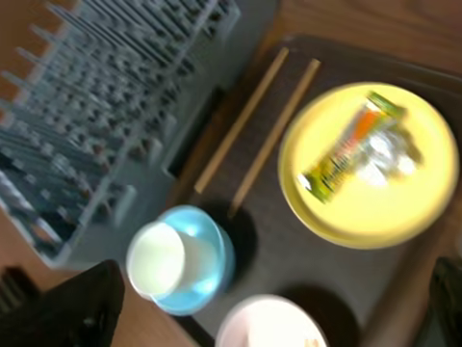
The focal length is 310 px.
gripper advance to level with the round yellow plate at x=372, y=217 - 21.6 cm
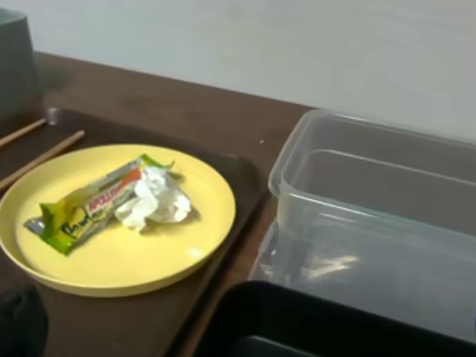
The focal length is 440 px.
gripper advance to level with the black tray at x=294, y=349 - 13.3 cm
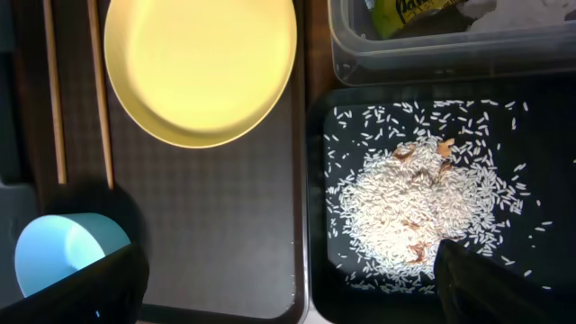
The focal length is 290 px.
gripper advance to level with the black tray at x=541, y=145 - 13.5 cm
